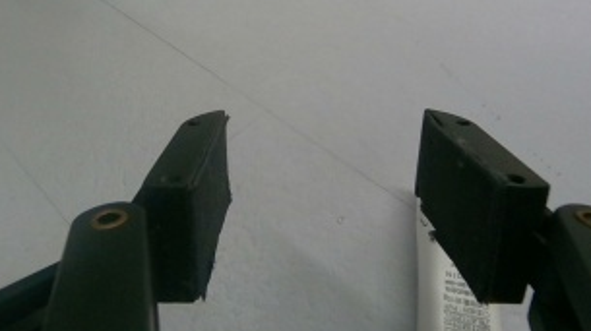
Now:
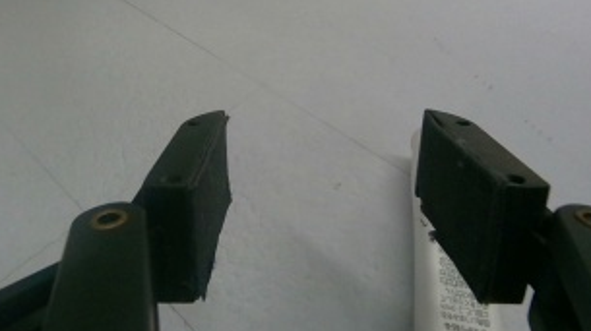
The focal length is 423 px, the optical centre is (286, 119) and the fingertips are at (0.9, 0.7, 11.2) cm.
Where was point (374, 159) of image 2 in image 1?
[379, 192]
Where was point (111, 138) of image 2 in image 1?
[111, 162]
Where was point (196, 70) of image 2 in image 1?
[200, 93]
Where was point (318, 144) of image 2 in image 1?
[322, 174]
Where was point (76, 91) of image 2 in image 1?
[77, 112]
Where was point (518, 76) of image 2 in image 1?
[526, 104]
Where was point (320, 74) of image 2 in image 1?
[325, 100]
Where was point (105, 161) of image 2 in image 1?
[105, 186]
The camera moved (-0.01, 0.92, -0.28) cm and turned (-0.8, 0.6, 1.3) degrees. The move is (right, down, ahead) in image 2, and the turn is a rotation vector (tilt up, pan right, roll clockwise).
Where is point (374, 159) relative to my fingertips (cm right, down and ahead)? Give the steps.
Same point in image 1: (379, 192)
Lens distortion: small
Without the rotation = (379, 192) rotated by (0.8, -0.6, -1.3) degrees = (376, 184)
Disparity in y = 184 − 159 = 25 px
Pixels from centre = 184 − 119 = 65 px
Depth = (focal length × move down − pixels from centre × move ahead) ÷ disparity = (423 × 0.92 − 65 × (-0.28)) ÷ 25 = (389.16 − (-18.2)) ÷ 25 = 407.36 ÷ 25 = 16.3 cm
Right of the camera = (x − centre x) × depth ÷ focal length = (374 − 286) × 16.3 ÷ 423 = 3.4 cm
Down from the camera = (y − centre y) × depth ÷ focal length = (159 − 119) × 16.3 ÷ 423 = 1.5 cm
Offset = (right, down, depth) − fingertips = (3.4, 1.5, 16.3) − (0.9, 0.7, 11.2) = (2.5, 0.8, 5.1) cm
Would the fingertips close on that exact spot? no
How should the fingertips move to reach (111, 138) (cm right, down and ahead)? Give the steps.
Same point in image 1: (111, 162)
Lens distortion: small
Without the rotation = (111, 162) rotated by (0.8, -0.6, -1.3) degrees = (107, 160)
Disparity in y = 160 − 138 = 22 px
Pixels from centre = 160 − 119 = 41 px
Depth = (focal length × move down − pixels from centre × move ahead) ÷ disparity = (423 × 0.92 − 41 × (-0.28)) ÷ 22 = (389.16 − (-11.48)) ÷ 22 = 400.64 ÷ 22 = 18.2 cm
Right of the camera = (x − centre x) × depth ÷ focal length = (111 − 286) × 18.2 ÷ 423 = -7.5 cm
Down from the camera = (y − centre y) × depth ÷ focal length = (138 − 119) × 18.2 ÷ 423 = 0.8 cm
Offset = (right, down, depth) − fingertips = (-7.5, 0.8, 18.2) − (0.9, 0.7, 11.2) = (-8.4, 0.1, 7.0) cm
Would the fingertips close on that exact spot? no
